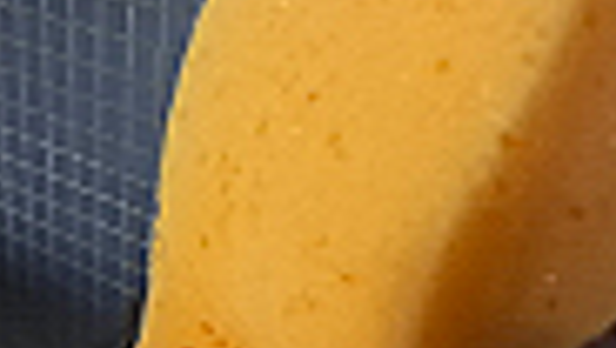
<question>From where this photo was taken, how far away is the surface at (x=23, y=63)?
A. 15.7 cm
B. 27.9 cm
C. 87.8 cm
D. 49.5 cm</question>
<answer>C</answer>
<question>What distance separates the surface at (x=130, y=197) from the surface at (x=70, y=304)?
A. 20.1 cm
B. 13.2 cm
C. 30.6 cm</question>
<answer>C</answer>
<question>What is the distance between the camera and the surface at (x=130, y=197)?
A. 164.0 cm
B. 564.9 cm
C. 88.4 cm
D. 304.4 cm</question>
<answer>C</answer>
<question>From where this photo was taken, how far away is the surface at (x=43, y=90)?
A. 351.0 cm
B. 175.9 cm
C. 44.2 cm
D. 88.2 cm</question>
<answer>D</answer>
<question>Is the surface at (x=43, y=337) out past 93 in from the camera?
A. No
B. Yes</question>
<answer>A</answer>
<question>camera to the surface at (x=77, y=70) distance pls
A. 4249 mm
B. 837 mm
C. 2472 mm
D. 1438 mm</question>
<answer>B</answer>
